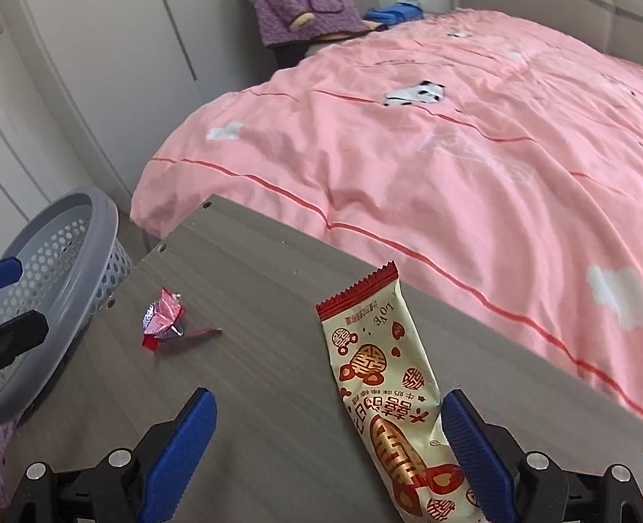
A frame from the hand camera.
Q1. Is it the case that the basket at (84, 247) is closer to the camera than the surface at (152, 495)? Return JSON.
A1. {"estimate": false}

Q2. Depth-wise, which is further back, the table at (276, 482) or the surface at (129, 152)? Return JSON.
A2. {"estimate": "surface at (129, 152)"}

Q3. How far off is the basket at (84, 247) from the table at (276, 482) in cm? Return JSON.
A3. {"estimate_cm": 21.7}

Q4. Measure how far the surface at (129, 152) and the surface at (603, 403) are from each other. Answer in cm. Return JSON.
A4. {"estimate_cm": 148.5}

Q5. Give me the depth of the surface at (365, 415). Answer in cm. Return JSON.
A5. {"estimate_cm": 11.6}

Q6. Please report the distance between the lens and the surface at (243, 395). Answer in cm. Return JSON.
A6. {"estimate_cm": 14.5}

Q7. Is the surface at (577, 351) out past 34 centimetres from the camera? Return JSON.
A7. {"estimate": false}

Q8. Please tell me the depth of the surface at (603, 403) as seen from the camera. Answer in cm. Return JSON.
A8. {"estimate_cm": 10.1}

